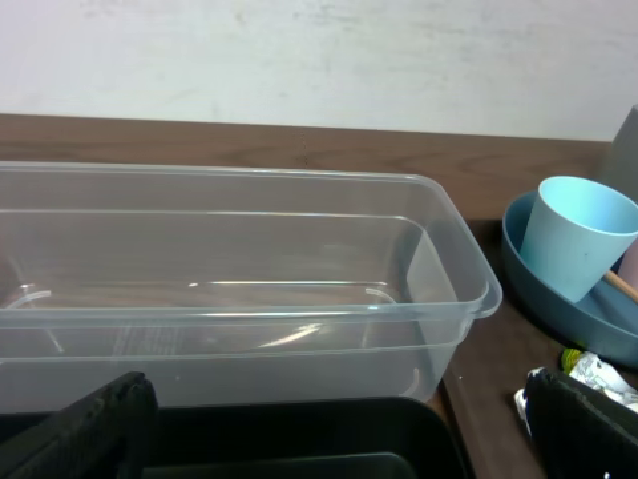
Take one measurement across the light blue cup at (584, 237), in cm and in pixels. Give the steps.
True size ≈ 7.0 cm
Edge pixels: (537, 198), (613, 262)
Apparent size = √((613 - 537)² + (262 - 198)²) = 99 px
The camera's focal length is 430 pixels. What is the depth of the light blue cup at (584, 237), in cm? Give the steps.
Depth = focal length · true size / apparent size = 430 · 7.0 / 99 = 30.4 cm
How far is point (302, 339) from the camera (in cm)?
21.1
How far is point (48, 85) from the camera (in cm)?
53.5
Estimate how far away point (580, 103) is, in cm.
62.7
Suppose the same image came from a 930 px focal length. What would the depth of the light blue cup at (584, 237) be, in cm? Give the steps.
Depth = focal length · true size / apparent size = 930 · 7.0 / 99 = 65.8 cm
